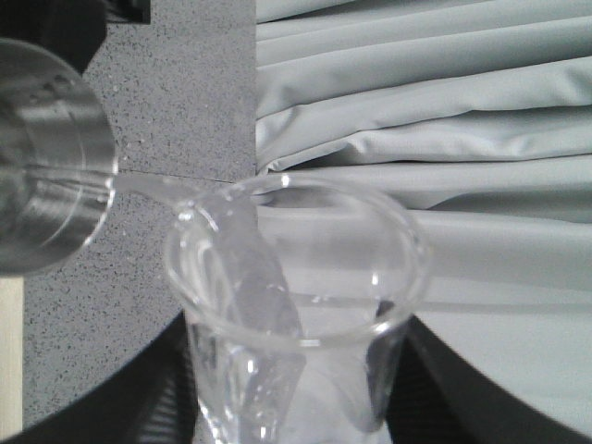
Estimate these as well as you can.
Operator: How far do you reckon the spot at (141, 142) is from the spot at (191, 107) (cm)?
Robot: 8.1
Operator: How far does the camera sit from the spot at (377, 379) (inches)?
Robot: 3.1
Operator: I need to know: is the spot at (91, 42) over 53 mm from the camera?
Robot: Yep
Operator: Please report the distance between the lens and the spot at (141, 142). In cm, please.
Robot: 36.4
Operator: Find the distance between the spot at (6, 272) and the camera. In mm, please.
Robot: 88
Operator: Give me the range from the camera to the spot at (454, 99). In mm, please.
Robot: 458
